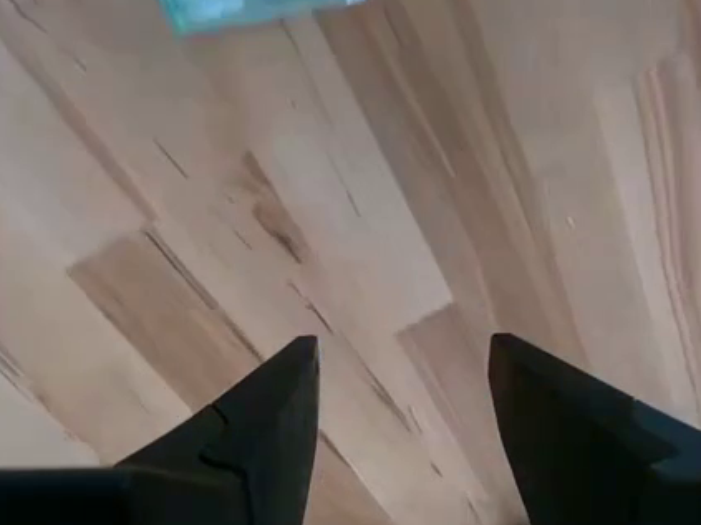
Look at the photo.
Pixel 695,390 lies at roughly 31.1 centimetres from the camera.
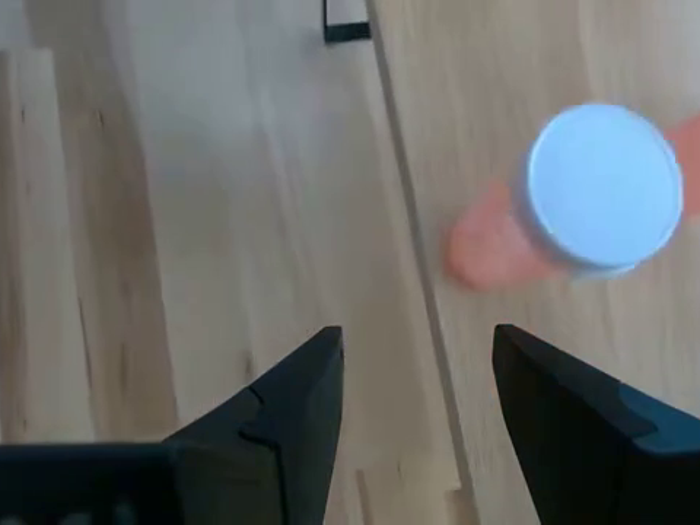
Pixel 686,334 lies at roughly 13.0 centimetres from the camera.
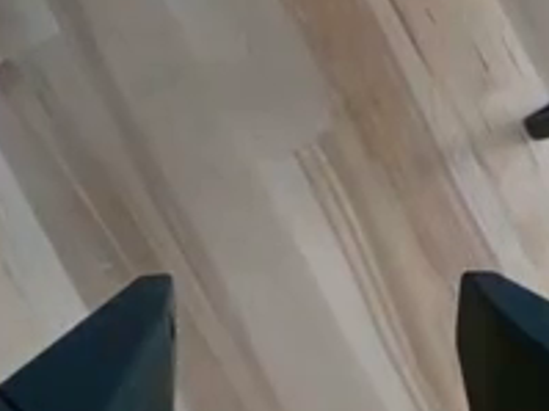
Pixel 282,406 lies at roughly 37.6 centimetres from the camera.
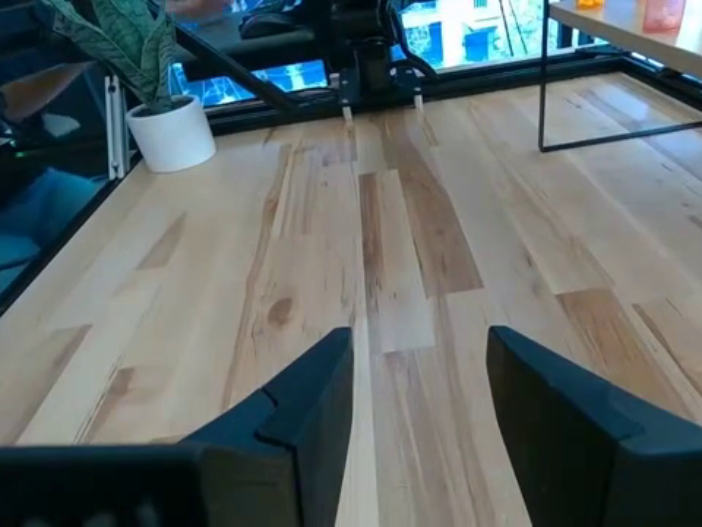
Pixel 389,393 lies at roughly 27.9 centimetres from the camera.
